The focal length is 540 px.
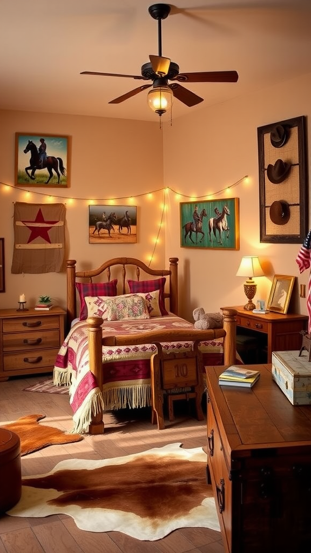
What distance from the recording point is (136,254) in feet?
21.5

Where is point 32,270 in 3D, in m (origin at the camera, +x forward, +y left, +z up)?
(6.00, 1.37, 0.06)

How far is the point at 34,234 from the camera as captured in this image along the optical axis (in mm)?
5996

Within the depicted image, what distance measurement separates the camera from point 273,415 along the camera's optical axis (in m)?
2.15

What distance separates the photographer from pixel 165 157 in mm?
6621

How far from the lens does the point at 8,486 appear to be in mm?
2854

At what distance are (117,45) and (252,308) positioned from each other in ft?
8.37

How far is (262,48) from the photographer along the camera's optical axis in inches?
157

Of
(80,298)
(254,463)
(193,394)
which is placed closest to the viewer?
(254,463)

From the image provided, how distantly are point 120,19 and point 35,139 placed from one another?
274 cm

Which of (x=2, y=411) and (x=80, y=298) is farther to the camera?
(x=80, y=298)

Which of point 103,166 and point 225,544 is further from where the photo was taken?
point 103,166

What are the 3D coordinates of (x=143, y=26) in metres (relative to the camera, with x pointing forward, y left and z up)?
(3.55, 0.08, 1.64)

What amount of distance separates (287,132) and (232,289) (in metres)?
1.68

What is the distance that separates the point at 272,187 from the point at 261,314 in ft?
3.91

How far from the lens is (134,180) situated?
6473mm

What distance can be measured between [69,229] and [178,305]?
1.59 metres

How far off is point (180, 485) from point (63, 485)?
2.22 ft

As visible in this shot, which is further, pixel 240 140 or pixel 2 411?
pixel 240 140

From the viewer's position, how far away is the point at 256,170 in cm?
521

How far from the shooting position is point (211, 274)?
5.92 m

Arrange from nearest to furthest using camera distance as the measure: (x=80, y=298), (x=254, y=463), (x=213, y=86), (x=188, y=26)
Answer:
(x=254, y=463), (x=188, y=26), (x=213, y=86), (x=80, y=298)

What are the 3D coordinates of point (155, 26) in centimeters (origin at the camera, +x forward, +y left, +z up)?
(354, 0, 164)
